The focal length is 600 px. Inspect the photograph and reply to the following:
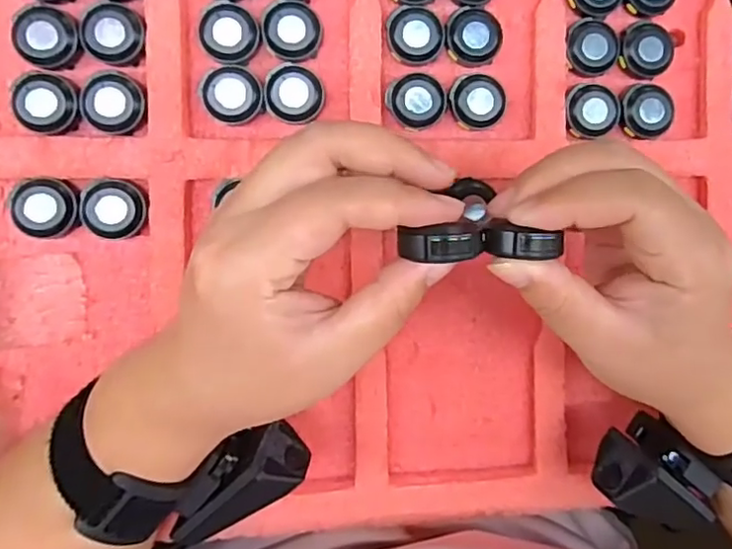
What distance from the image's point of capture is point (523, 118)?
31.0 centimetres

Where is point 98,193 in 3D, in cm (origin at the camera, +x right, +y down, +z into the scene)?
(-12.7, -4.1, 30.4)

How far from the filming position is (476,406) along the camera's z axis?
1.112 ft

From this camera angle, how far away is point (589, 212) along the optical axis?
0.191 metres

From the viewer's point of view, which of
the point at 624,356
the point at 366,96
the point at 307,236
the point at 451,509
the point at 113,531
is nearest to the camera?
the point at 307,236

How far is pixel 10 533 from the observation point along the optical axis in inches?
10.60

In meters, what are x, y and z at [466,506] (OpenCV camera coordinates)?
(0.055, 0.120, 0.332)

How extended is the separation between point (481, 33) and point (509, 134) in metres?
0.056

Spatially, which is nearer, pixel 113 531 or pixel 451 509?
pixel 113 531

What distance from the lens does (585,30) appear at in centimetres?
29.4

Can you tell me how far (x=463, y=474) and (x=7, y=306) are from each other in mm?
250

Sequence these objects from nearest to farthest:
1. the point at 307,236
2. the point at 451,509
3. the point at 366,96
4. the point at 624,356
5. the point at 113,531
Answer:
the point at 307,236 < the point at 624,356 < the point at 113,531 < the point at 366,96 < the point at 451,509

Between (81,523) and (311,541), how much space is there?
15.2 cm

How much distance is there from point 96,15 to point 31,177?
84mm

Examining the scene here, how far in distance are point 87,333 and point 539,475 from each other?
24.6 cm

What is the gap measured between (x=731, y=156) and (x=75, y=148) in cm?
33.9

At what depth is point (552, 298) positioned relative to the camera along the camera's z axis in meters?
0.205

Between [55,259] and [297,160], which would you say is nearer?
[297,160]

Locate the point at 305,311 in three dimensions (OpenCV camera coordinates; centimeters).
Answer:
(-1.9, 1.1, 20.8)

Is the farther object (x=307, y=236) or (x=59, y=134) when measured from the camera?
(x=59, y=134)

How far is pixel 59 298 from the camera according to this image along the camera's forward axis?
0.321m

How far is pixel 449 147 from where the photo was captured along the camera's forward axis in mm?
302

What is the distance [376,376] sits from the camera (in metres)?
0.325
